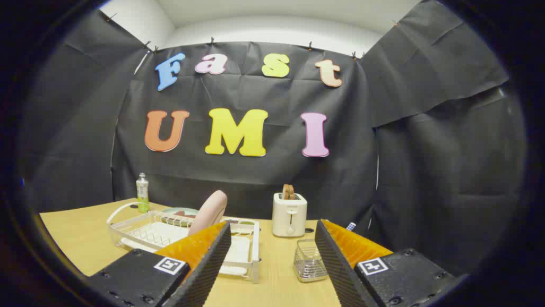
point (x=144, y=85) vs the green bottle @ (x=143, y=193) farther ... point (x=144, y=85)
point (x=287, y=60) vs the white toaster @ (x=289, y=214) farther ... point (x=287, y=60)
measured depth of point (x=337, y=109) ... 99.9 cm
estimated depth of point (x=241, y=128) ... 96.6 cm
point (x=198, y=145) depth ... 92.1 cm
